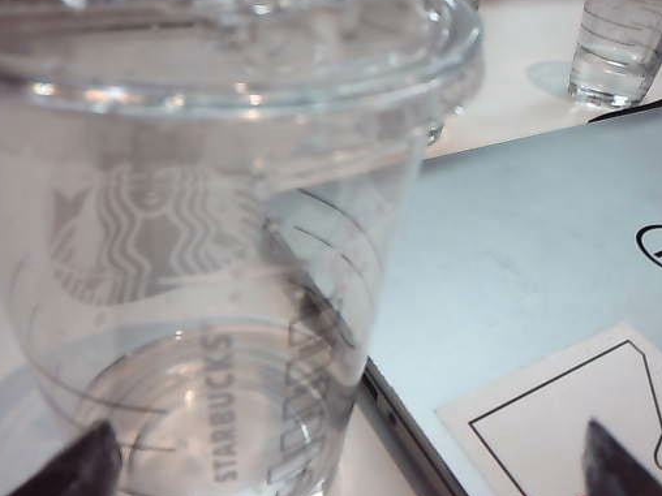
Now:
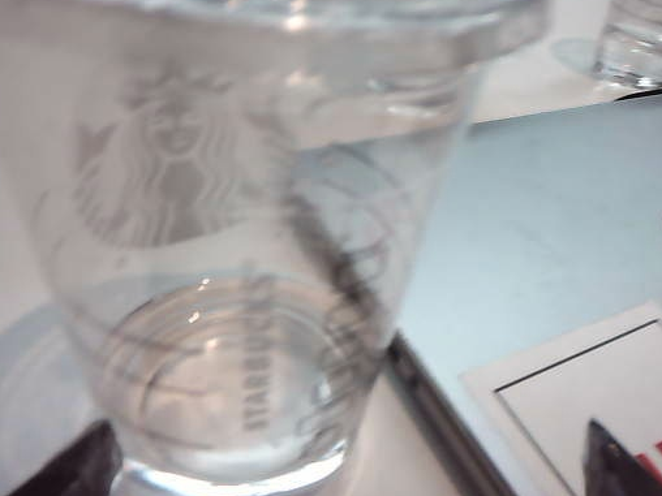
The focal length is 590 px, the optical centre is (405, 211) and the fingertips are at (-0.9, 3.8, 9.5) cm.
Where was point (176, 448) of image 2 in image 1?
out of view
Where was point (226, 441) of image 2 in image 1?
[196, 494]
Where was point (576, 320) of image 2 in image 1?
[549, 346]
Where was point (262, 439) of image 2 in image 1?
[235, 490]
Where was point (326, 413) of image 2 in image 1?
[295, 459]
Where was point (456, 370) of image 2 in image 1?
[432, 404]
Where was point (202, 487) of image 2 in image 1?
out of view
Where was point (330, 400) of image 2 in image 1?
[302, 444]
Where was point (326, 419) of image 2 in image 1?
[297, 465]
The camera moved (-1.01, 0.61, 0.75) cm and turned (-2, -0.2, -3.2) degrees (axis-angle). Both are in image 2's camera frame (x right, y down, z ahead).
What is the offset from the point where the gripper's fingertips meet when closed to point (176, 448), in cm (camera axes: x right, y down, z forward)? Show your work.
Match in image 1: out of view, so can't triangulate
Depth by eye ≈ 11.6 cm
Right of the camera = (x − centre x) × depth / focal length = (176 − 405) × 11.6 / 590 = -4.5 cm
Down from the camera = (y − centre y) × depth / focal length = (448 − 211) × 11.6 / 590 = 4.7 cm
Offset = (right, down, depth) − fingertips = (-4.5, 4.7, 11.6) − (-0.9, 3.8, 9.5) = (-3.6, 0.9, 2.1) cm
Between the fingers? no
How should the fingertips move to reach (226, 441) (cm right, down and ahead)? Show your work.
Match in image 1: (196, 494)
Lens distortion: small
Corrected for the turn = (196, 494) rotated by (2, 0.2, 3.2) degrees = (187, 457)
Shift in x = 187 − 226 = -39 px
Pixels from centre = 187 − 405 = -218 px
Depth = (focal length × move right − pixels from centre × move ahead) / shift = (590 × (-1.01) − (-218) × 0.75) / (-39) = (-595.9 − (-163.5)) / (-39) = -432.4 / (-39) = 11.1 cm
Right of the camera = (x − centre x) × depth / focal length = (226 − 405) × 11.1 / 590 = -3.4 cm
Down from the camera = (y − centre y) × depth / focal length = (441 − 211) × 11.1 / 590 = 4.3 cm
Offset = (right, down, depth) − fingertips = (-3.4, 4.3, 11.1) − (-0.9, 3.8, 9.5) = (-2.5, 0.5, 1.6) cm
Between the fingers? maybe
